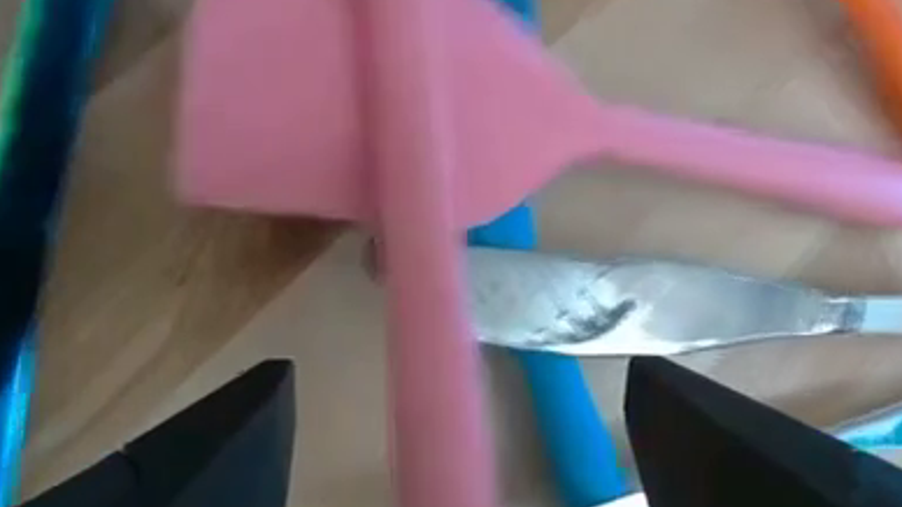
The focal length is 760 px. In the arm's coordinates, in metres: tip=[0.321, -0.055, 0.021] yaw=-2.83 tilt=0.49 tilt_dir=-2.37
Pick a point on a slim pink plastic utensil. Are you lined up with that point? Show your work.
Slim pink plastic utensil: pixel (405, 254)
Spot straight below the gripper: (467, 391)
Offset right in the image ≈ -0.009 m
Offset up in the image ≈ 0.020 m
Image right, in the arm's axes = (cos(yaw), sin(yaw)) = (cos(-2.83), sin(-2.83)) = (-0.952, -0.307)
Image up, in the arm's axes = (-sin(yaw), cos(yaw)) = (0.307, -0.952)
Move = offset right * image right + offset up * image up = -0.009 * (-0.952, -0.307) + 0.020 * (0.307, -0.952) = (0.015, -0.016) m
Goal = tip + move = (0.321, -0.055) + (0.015, -0.016) = (0.336, -0.071) m
Distance to move = sqrt(0.015^2 + (-0.016)^2) = 0.022 m
Lined up (within 0.02 m)? 0.022 >= 0.02, so no
